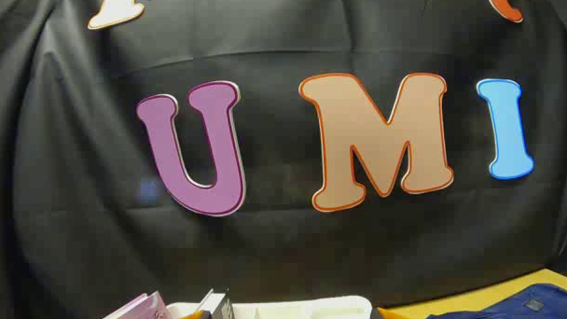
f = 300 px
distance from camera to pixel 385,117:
60 centimeters
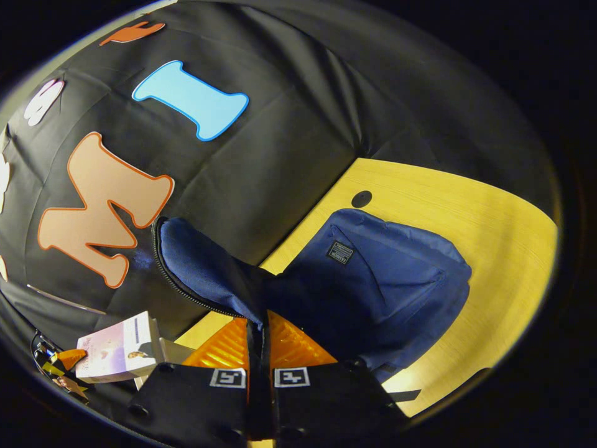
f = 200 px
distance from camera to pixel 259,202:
47 centimeters
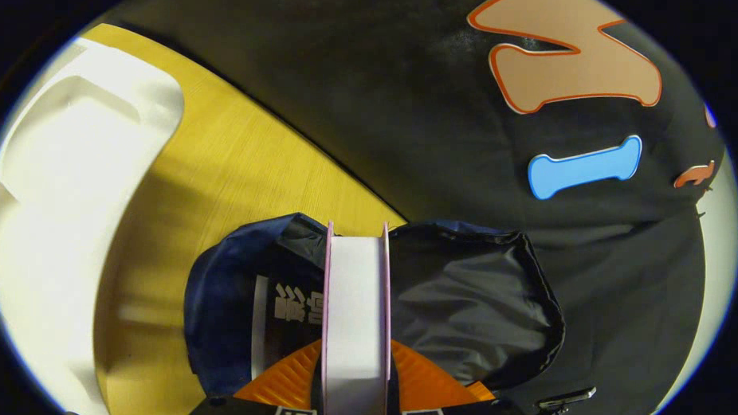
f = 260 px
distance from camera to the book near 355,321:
11 centimeters
